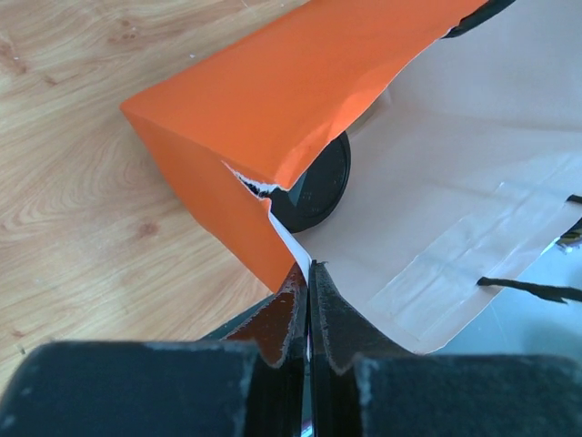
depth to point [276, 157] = 0.12 metres
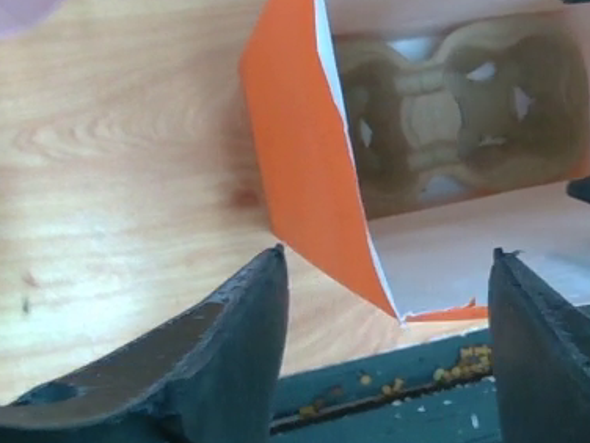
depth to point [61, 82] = 0.41 metres
